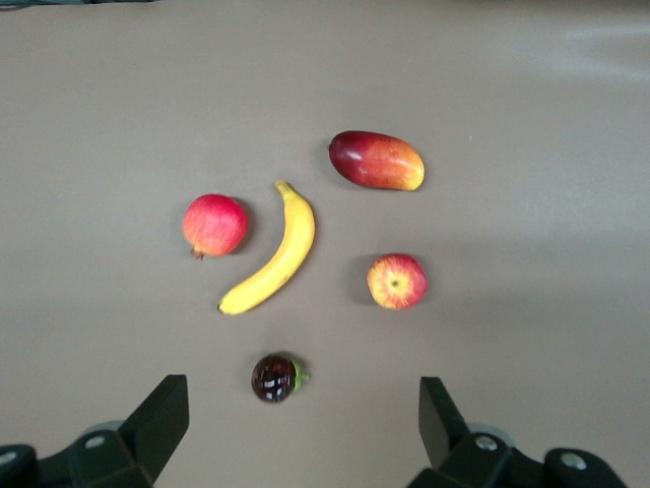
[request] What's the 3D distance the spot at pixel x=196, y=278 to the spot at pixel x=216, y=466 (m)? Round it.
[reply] 0.27 metres.
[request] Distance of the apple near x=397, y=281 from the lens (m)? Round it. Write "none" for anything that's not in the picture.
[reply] 0.47 metres.
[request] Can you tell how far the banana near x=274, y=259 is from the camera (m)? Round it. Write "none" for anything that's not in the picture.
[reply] 0.51 metres.
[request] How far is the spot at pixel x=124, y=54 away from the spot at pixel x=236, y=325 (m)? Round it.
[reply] 0.40 metres.
